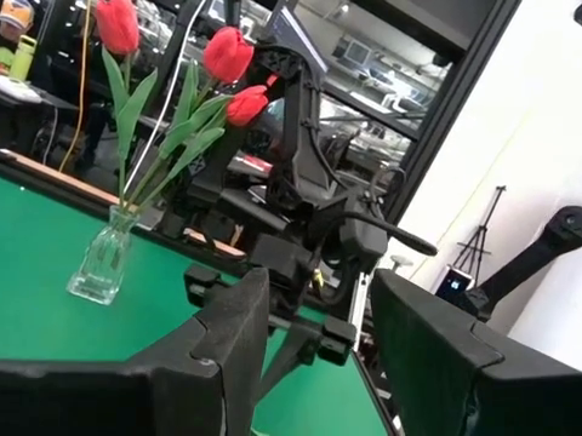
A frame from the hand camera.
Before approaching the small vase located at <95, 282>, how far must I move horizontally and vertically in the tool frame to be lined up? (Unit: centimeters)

Aligning the claw with the small vase located at <95, 282> in the tool frame takes 22.7 cm to the left and 17.3 cm down.

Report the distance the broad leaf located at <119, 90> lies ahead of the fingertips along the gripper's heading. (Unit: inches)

That'd be 11.7 in.

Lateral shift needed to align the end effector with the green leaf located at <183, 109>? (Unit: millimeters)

Roughly 103 mm to the left for the green leaf located at <183, 109>.

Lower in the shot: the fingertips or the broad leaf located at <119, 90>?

In the shot, the fingertips appear lower than the broad leaf located at <119, 90>.

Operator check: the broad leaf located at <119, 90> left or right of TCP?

For the broad leaf located at <119, 90>, it's left.

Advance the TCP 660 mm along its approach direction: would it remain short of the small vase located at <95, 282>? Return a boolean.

false

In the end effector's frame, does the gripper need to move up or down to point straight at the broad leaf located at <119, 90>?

In the end effector's frame, the vertical direction toward the broad leaf located at <119, 90> is up.

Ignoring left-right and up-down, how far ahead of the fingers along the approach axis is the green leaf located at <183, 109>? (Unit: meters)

Approx. 0.312 m.

